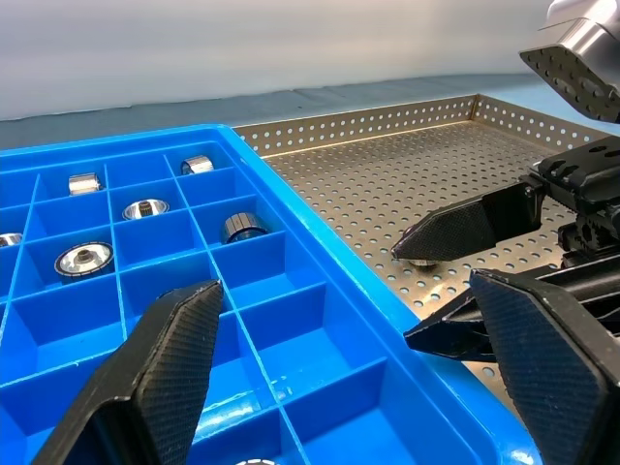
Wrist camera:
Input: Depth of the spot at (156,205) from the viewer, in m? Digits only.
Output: 0.285
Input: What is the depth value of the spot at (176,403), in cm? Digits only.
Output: 7.2
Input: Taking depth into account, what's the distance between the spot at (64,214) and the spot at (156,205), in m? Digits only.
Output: 0.067
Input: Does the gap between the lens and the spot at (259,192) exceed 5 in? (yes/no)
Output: Yes.
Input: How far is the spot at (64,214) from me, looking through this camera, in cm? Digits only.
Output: 27.8
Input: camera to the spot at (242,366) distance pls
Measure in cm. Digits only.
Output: 20.1
